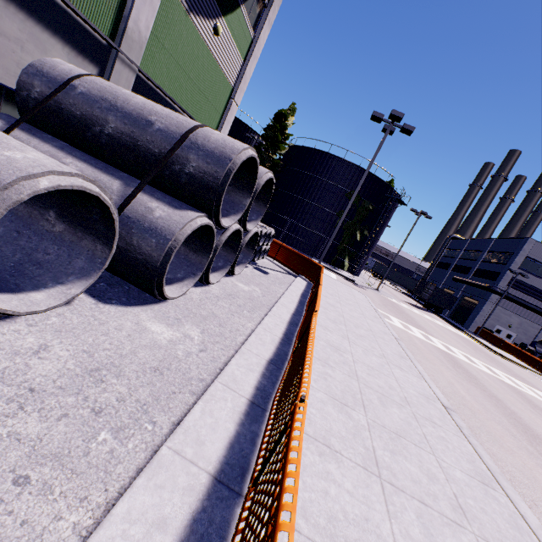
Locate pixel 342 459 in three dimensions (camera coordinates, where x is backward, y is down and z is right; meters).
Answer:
(-3.52, 2.45, 0.93)

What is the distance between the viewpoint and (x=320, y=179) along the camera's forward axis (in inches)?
1319

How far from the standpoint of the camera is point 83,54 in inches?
315

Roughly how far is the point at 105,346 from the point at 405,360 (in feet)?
29.5

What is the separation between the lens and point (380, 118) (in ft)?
48.8

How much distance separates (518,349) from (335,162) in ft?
99.4

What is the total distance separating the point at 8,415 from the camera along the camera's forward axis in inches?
93.9

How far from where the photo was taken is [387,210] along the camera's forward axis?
1394 inches

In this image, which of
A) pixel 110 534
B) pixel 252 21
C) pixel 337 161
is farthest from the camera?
pixel 337 161

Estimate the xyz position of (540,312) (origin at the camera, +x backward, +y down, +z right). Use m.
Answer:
(-36.94, 5.71, 36.76)

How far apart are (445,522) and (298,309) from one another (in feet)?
20.1

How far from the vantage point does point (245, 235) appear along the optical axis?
905 centimetres

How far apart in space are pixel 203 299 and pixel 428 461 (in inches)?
210

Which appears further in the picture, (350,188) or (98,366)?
(350,188)

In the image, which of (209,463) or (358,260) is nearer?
(209,463)

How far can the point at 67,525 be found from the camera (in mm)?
1911

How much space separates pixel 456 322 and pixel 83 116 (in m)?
52.1

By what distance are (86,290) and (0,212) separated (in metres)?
2.27

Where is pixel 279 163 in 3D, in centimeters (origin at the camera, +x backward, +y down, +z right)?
(-3512, -1400, 104)

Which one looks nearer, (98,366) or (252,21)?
(98,366)

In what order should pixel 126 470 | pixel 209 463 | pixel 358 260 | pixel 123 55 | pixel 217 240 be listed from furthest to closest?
pixel 358 260
pixel 123 55
pixel 217 240
pixel 209 463
pixel 126 470

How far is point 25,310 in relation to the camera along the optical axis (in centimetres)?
352

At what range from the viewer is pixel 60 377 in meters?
2.95
